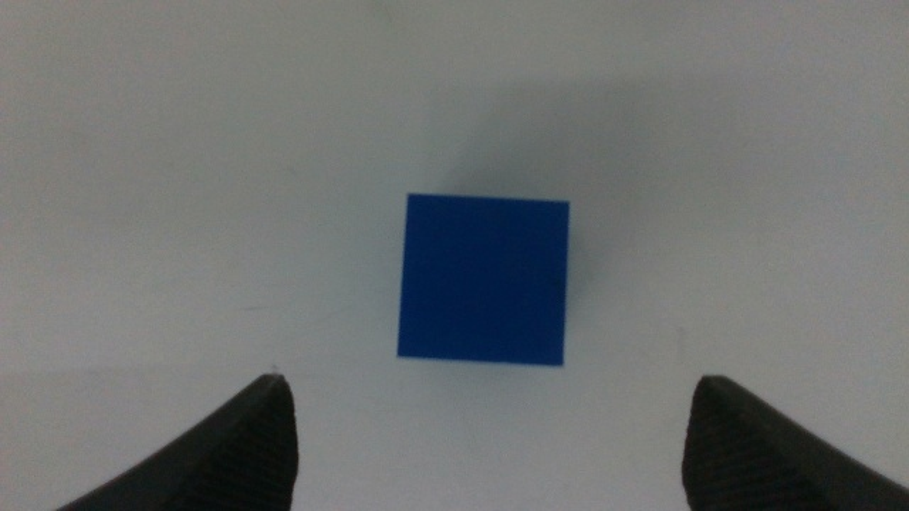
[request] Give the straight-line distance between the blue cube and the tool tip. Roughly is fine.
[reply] ~7 centimeters
